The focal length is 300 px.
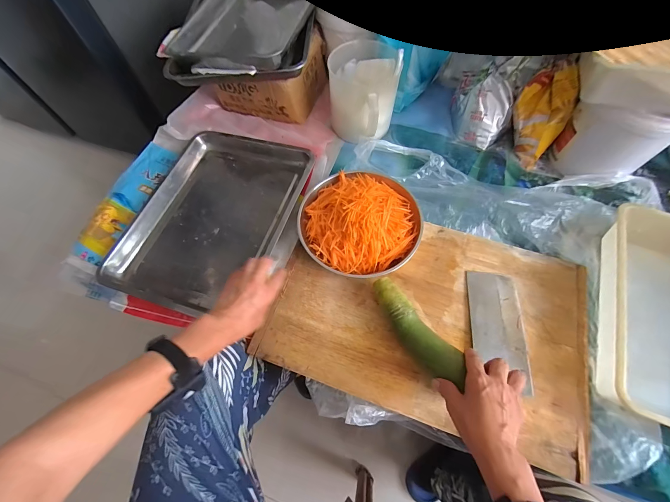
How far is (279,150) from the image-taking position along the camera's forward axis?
0.732m

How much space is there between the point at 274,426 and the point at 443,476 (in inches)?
31.08

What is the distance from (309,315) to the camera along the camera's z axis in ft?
1.837

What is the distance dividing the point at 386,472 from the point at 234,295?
1.250m

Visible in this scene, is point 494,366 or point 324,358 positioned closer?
point 494,366

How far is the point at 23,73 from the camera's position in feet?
3.768

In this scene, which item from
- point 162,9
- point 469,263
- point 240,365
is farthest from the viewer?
point 162,9

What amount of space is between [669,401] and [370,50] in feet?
2.901

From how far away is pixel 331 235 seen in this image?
572 millimetres

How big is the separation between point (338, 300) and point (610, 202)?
645mm

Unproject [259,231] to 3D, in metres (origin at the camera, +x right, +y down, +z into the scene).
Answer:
(-0.166, -0.042, 0.655)

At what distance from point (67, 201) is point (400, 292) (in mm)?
1741

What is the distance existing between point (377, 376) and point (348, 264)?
0.670ft

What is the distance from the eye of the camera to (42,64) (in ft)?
3.753

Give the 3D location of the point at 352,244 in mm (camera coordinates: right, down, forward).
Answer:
(33, -12, 553)

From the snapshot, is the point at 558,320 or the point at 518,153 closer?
the point at 558,320

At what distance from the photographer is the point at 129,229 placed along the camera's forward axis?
657mm

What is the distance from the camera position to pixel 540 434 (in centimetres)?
46.5

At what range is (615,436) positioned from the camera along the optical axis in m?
0.452

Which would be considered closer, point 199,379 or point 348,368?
point 199,379

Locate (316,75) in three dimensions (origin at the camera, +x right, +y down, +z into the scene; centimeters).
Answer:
(-5.0, -47.2, 80.4)

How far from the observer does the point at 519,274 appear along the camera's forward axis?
58.3 centimetres

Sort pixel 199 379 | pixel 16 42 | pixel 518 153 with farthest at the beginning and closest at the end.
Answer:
pixel 16 42 → pixel 518 153 → pixel 199 379
